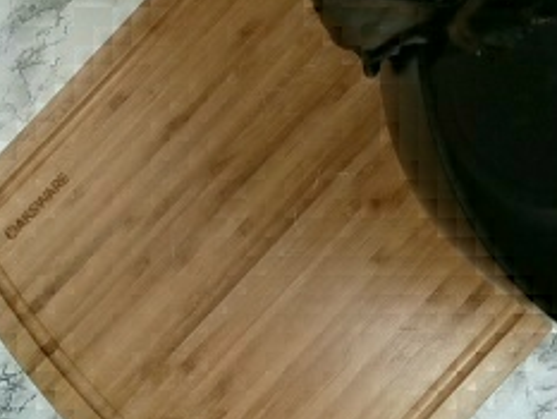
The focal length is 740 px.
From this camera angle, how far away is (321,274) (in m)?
0.41

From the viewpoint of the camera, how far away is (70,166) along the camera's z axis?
436mm

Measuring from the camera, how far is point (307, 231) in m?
0.41

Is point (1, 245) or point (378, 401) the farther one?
point (1, 245)

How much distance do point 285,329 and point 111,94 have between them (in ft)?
0.57

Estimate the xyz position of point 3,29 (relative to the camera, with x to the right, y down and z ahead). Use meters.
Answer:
(-0.178, -0.116, 0.475)

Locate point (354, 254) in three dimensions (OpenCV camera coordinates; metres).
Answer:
(0.042, 0.025, 0.411)

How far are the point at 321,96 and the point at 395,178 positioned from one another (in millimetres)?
64

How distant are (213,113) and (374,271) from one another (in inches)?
5.11

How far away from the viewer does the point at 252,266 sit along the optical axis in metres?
0.41

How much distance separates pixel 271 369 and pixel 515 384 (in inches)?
5.12

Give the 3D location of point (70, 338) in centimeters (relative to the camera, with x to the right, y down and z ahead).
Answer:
(-11.9, 7.4, 42.1)

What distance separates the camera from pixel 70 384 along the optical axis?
0.42m

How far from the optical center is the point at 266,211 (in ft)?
1.37

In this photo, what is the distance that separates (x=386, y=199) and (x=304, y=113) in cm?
6.8

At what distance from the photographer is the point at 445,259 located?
40.6 cm

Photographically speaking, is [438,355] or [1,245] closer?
[438,355]

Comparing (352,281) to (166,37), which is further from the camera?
(166,37)

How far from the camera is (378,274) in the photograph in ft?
1.34

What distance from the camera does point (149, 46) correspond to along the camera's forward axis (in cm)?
44.5

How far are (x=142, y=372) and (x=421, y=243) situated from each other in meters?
0.17
